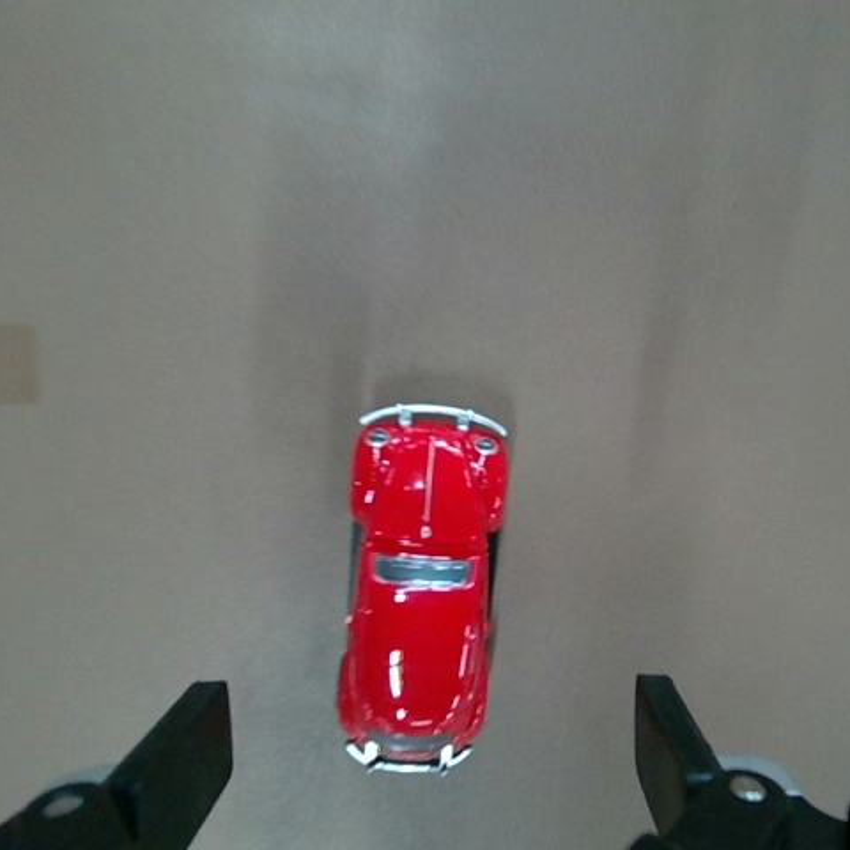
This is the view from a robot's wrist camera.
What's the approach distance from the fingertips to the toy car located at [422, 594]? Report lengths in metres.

about 0.021 m

